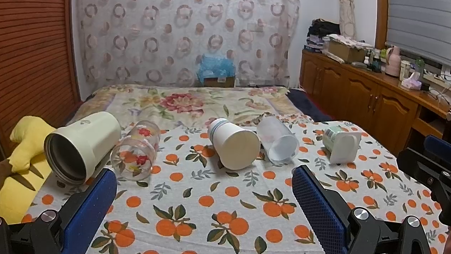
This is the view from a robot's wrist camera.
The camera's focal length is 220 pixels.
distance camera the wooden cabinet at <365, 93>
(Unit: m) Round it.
It's 1.33 m away.
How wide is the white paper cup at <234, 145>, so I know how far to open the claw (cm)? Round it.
Around 7 cm, I'd say.
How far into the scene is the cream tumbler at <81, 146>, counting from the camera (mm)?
I'd estimate 270 mm.
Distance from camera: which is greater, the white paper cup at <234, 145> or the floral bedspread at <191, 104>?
The floral bedspread is more distant.
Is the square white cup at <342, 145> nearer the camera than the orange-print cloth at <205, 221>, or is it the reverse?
The orange-print cloth is closest.
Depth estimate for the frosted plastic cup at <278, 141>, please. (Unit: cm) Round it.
Around 35 cm.
